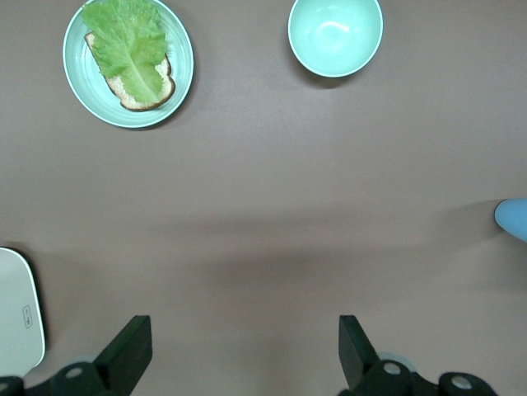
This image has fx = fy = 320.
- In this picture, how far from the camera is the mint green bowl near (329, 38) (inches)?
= 19.5
